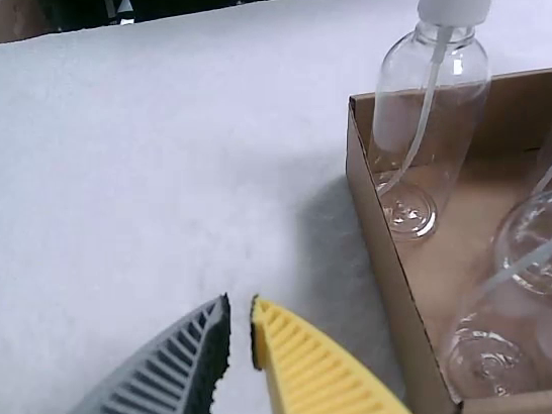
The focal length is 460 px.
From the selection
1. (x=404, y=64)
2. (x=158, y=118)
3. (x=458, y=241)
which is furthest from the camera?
(x=158, y=118)

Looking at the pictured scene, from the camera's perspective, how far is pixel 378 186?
0.707 ft

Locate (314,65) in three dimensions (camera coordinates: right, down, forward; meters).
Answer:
(0.028, -0.101, 0.329)

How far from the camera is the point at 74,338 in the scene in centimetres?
21.2

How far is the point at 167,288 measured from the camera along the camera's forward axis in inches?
8.83

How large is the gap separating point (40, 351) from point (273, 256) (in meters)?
0.118

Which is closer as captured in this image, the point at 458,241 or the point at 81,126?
the point at 458,241

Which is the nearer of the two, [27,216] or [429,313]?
[429,313]

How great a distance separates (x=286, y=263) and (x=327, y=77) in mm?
151

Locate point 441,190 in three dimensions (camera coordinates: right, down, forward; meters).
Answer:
(0.075, -0.007, 0.210)

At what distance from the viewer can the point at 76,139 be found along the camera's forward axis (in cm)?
30.5

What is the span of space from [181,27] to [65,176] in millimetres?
172

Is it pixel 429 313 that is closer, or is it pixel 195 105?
pixel 429 313

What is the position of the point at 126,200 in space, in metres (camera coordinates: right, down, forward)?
(-0.087, -0.004, 0.265)

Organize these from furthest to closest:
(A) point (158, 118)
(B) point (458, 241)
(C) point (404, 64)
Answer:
(A) point (158, 118) > (B) point (458, 241) > (C) point (404, 64)

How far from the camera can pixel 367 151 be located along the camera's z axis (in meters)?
0.226

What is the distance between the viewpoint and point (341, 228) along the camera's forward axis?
236 millimetres

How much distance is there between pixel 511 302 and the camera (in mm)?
177

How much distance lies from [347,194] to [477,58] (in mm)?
99

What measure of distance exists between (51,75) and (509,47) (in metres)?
0.335

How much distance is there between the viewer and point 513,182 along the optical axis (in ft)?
0.798

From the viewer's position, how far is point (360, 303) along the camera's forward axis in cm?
20.9

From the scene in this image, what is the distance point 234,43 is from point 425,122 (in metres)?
0.224
